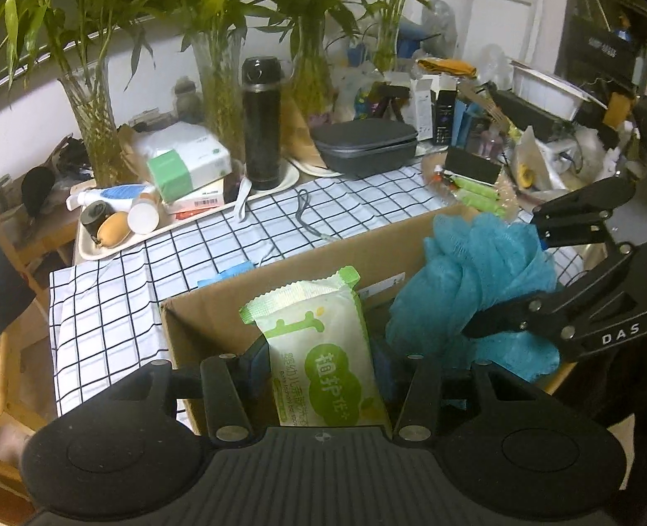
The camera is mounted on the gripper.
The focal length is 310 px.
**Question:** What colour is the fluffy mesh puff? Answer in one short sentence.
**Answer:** The mesh puff is teal blue.

**Question:** Give an estimate of the distance between the spot seen at column 366, row 145 and the bench seen at column 117, row 293. Use cm.
**Answer:** 48.7 centimetres

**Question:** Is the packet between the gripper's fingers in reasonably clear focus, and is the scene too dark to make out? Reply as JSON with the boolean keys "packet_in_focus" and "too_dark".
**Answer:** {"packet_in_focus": true, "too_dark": false}

**Question:** Say which is nearer to the lens: the open cardboard box seen at column 225, row 293 or the spot seen at column 366, row 145.
**Answer:** Going with the open cardboard box.

**Question:** Is point column 293, row 362 nearer to the camera than the bench seen at column 117, row 293, or the other way round?
**Answer:** Point column 293, row 362.

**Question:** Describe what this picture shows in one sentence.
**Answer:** A black gripper holds a packet over an open cardboard box on a cluttered table, with a mesh puff and another black robotic arm to the right and vases of plants behind.

